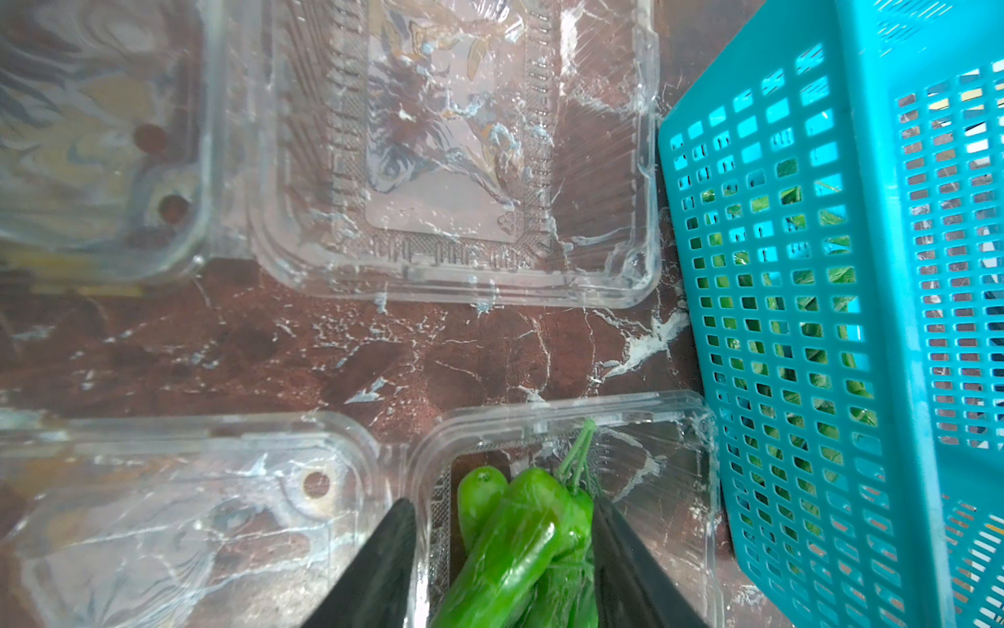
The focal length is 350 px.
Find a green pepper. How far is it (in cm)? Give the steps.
Location: (482, 487)
Edges: (457, 496), (490, 515)
Apparent span = sqrt((490 - 457)**2 + (515 - 496)**2) = 38 px
Actual span ~ 1.6 cm
Depth = focal length * actual span / apparent span = 350 * 1.6 / 38 = 14.7 cm
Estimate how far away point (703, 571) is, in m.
0.23
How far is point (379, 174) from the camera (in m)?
0.15
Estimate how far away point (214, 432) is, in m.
0.12
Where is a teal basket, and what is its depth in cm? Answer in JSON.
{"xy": [831, 145], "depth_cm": 12.7}
